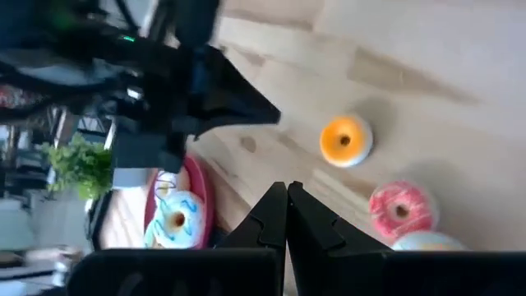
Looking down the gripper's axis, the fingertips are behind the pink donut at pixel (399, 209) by 8.1 cm.
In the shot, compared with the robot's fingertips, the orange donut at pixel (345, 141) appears higher.
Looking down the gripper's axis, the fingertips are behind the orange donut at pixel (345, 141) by 14.4 cm.
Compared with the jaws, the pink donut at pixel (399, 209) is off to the right.
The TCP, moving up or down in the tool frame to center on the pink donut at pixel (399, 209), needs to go 5.7 cm down.
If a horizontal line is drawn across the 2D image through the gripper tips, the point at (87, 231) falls below it.
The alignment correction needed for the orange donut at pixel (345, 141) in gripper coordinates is 6.6 cm to the right and 2.2 cm down.
